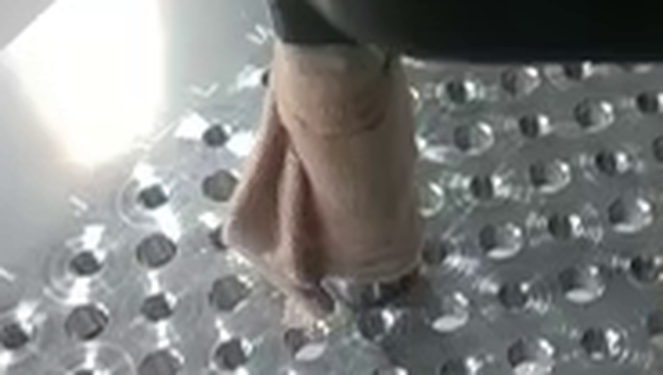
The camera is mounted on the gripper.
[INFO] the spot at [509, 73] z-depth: 10.0 in
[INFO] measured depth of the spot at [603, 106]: 9.7 in
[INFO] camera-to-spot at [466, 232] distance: 9.1 in
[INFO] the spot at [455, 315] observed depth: 8.7 in
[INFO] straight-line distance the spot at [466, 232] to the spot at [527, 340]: 1.1 in
